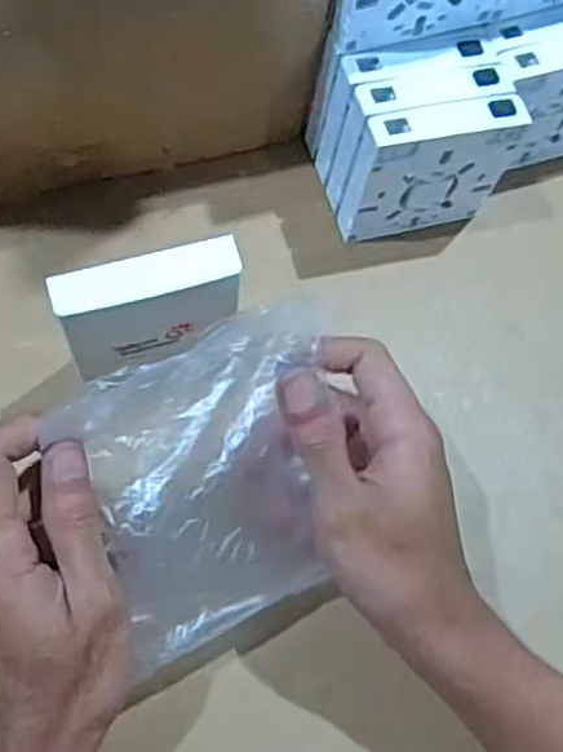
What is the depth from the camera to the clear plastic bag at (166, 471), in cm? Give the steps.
Edge pixels: (124, 370), (241, 641)
Real span across the view ≈ 12.6 cm
Span in pixels = √((241 - 124)² + (641 - 370)²) = 295 px
Focal length ≈ 780 px
Depth = focal length · real span / span in pixels = 780 · 12.6 / 295 = 33.3 cm
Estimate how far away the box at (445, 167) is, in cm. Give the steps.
Edge pixels: (354, 157), (531, 123)
Real span across the view ≈ 10.2 cm
Span in pixels = √((531 - 354)² + (157 - 123)²) = 180 px
Depth = focal length · real span / span in pixels = 780 · 10.2 / 180 = 44.2 cm
